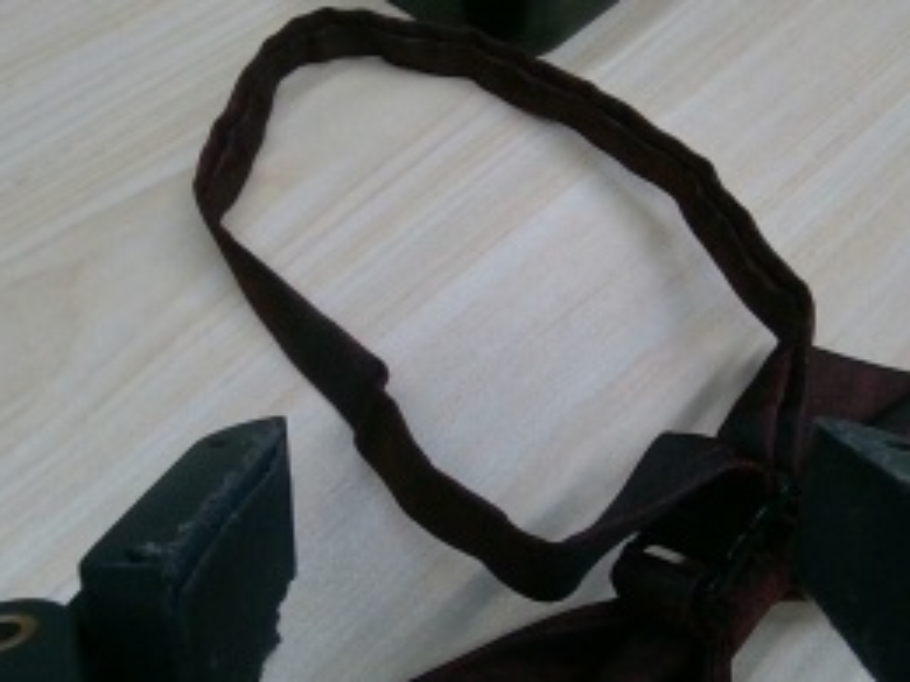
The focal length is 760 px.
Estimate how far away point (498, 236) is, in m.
0.18
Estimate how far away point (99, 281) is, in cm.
17.2
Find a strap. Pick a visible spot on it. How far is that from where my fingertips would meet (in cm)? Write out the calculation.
Where the fingertips would meet: at (544, 470), depth ≈ 11.4 cm
Strap: at (666, 162), depth ≈ 17.6 cm
Ahead = object depth − fingertip depth = 17.6 − 11.4 = 6.2 cm
Right of the fingertips ≈ 3.4 cm
Down from the fingertips ≈ -6.7 cm
Distance = √(ahead² + right² + down²) = √(6.2² + 3.4² + (-6.7)²) = 9.7 cm
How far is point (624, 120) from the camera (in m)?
0.18
